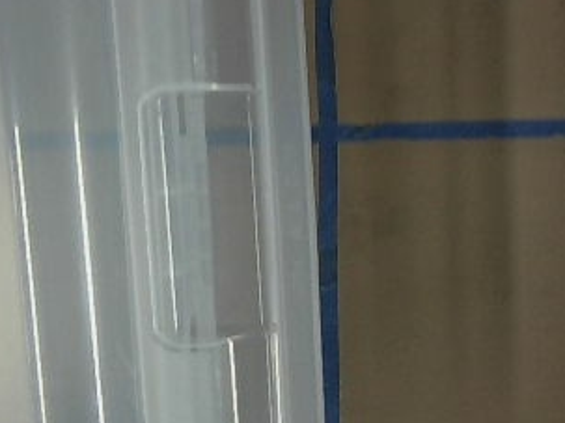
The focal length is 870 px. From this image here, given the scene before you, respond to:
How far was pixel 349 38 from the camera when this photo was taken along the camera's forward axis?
443mm

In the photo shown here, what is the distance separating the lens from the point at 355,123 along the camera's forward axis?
451 mm

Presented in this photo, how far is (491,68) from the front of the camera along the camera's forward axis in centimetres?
44.7

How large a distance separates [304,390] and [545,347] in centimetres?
22.7

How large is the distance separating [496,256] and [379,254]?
0.206ft

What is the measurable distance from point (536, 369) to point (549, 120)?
0.14 m

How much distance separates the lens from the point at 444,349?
18.64 inches

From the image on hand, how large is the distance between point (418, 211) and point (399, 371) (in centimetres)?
8.9

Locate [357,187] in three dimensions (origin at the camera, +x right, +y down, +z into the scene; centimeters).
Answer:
(3.9, -1.3, 45.7)

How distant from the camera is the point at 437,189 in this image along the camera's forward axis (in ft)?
1.50

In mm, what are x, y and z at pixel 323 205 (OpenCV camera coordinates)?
(22, -3, 460)

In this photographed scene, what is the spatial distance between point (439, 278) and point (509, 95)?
0.340ft

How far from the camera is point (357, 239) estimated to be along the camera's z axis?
18.19 inches

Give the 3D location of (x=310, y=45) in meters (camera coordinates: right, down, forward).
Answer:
(0.014, -0.086, 0.444)

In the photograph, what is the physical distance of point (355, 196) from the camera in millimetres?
458

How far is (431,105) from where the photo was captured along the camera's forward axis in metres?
0.45

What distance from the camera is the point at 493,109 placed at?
45.1 centimetres
